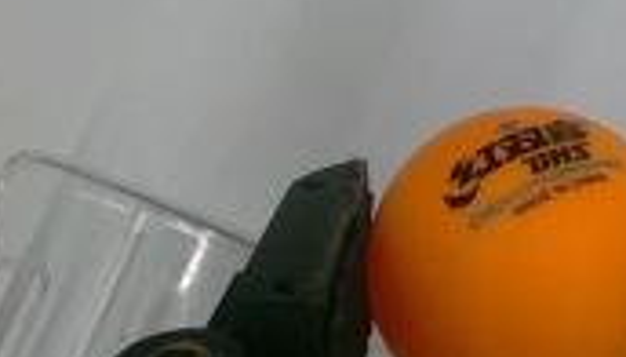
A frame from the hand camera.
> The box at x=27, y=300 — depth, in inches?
13.6 in
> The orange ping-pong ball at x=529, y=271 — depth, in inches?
2.9 in
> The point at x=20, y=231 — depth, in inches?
14.0 in
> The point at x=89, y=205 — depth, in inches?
13.7 in
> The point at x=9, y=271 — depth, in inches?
13.9 in
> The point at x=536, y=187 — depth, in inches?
3.0 in
